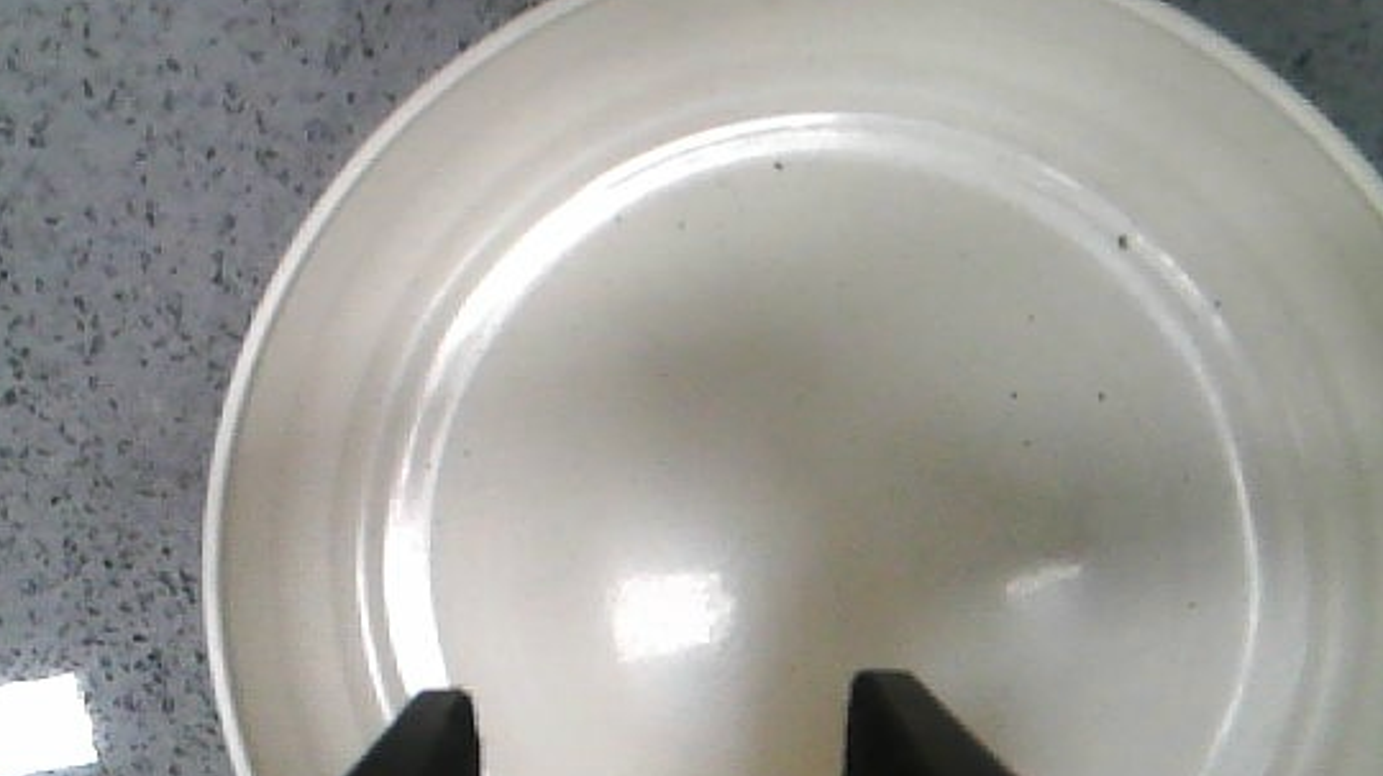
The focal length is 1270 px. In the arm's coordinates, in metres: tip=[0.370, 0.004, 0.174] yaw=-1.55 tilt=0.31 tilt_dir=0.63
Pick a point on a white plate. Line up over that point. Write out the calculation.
White plate: at (823, 306)
Where the gripper would land: (666, 765)
Gap right in the image ≈ 0.011 m
Gap up in the image ≈ 0.042 m
Image right, in the arm's axes = (cos(yaw), sin(yaw)) = (cos(-1.55), sin(-1.55)) = (0.021, -1.000)
Image up, in the arm's axes = (-sin(yaw), cos(yaw)) = (1.000, 0.021)
Move = gap right × image right + gap up × image up = 0.011 × (0.021, -1.000) + 0.042 × (1.000, 0.021) = (0.042, -0.010) m
Goal = tip + move = (0.370, 0.004) + (0.042, -0.010) = (0.412, -0.006) m
Length of the move = √(0.042² + (-0.010)²) = 0.043 m
Already lined up (within 0.02 m)? 0.043 ≥ 0.02, so no
